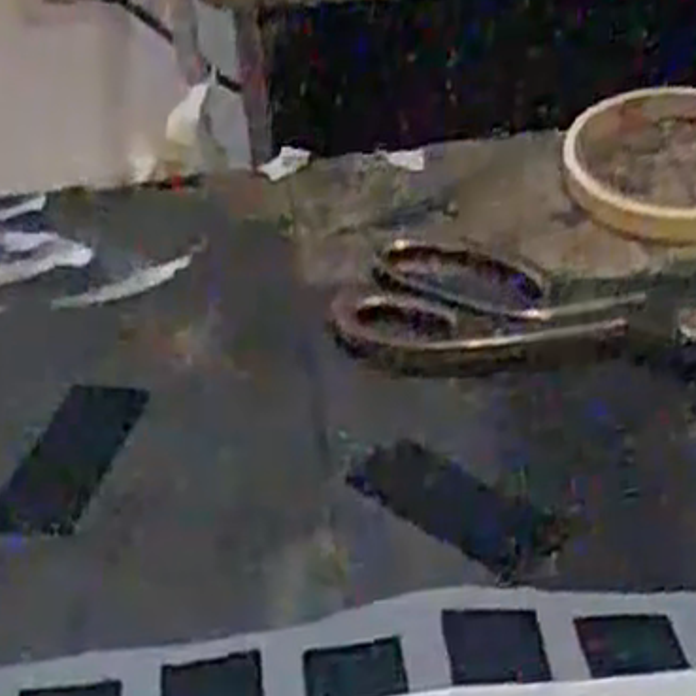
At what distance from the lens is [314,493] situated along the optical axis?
42.4 centimetres

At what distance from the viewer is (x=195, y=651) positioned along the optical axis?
1.240 ft

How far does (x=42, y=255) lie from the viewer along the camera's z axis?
20.89 inches

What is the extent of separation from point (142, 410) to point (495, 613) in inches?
5.55

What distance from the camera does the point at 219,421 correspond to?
0.45 metres

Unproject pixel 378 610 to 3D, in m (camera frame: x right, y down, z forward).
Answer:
(0.008, 0.069, 0.382)

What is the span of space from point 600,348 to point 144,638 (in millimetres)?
173

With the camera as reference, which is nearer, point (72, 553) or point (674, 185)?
point (72, 553)

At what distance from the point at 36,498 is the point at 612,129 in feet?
0.90

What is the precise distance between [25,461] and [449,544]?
5.27 inches

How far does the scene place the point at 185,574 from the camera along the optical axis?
1.319 feet

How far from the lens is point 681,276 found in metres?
0.50

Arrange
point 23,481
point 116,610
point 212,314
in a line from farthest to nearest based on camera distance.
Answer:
point 212,314 → point 23,481 → point 116,610

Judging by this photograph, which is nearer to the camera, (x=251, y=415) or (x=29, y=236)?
(x=251, y=415)

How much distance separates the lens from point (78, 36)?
106.1cm

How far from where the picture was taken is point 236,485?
0.43 metres

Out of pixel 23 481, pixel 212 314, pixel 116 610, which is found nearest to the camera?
pixel 116 610

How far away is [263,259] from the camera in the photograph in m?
0.51

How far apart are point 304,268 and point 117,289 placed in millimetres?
67

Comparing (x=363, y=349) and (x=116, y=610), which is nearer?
(x=116, y=610)

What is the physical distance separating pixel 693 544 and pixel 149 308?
8.08 inches

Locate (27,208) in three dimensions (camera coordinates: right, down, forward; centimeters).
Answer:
(-12.4, -5.4, 55.3)

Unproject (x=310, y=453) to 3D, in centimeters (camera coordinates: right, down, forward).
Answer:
(-1.1, 3.2, 43.6)
